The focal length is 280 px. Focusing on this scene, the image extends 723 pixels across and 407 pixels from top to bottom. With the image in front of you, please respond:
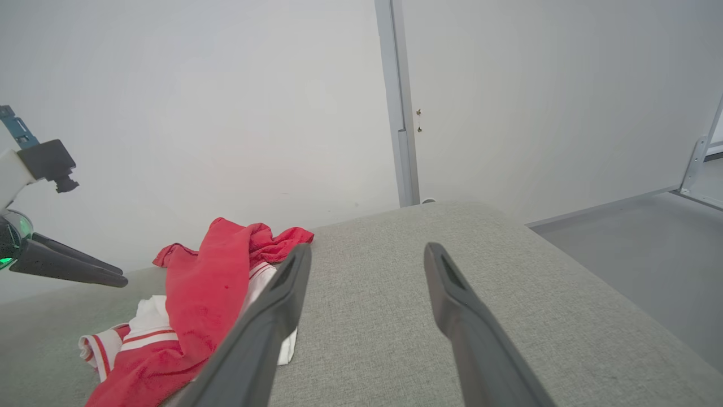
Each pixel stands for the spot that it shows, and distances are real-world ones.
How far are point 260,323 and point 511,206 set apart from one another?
845 millimetres

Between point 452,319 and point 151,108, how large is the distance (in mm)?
597

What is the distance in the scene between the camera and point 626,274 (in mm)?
745

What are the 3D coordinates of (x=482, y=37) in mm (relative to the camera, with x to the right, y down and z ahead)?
(261, -353, 587)

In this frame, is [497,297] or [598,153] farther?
[598,153]

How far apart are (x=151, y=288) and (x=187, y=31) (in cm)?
41.0

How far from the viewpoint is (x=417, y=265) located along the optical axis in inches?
13.13

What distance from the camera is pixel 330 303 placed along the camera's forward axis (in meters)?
0.299

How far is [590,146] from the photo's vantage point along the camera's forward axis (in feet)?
2.505

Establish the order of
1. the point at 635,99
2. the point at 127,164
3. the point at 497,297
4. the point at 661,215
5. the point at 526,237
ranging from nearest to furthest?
the point at 497,297 → the point at 526,237 → the point at 127,164 → the point at 635,99 → the point at 661,215

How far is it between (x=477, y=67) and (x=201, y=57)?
0.554 meters

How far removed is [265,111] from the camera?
1.719 feet

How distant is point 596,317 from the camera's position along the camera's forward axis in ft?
0.769

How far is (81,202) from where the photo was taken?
51.6 cm

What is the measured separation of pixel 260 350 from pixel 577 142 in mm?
939

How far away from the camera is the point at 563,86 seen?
672 mm

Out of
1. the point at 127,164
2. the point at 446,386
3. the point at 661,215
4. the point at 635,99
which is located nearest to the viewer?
the point at 446,386

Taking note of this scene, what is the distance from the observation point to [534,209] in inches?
32.03

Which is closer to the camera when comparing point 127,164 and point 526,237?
point 526,237

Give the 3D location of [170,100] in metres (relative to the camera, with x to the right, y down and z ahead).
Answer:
(-0.334, -0.178, 0.483)

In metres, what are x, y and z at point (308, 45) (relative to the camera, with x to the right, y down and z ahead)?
(-0.092, -0.279, 0.495)

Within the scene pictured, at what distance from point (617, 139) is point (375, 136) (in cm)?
72.7

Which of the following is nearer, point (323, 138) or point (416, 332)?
point (416, 332)
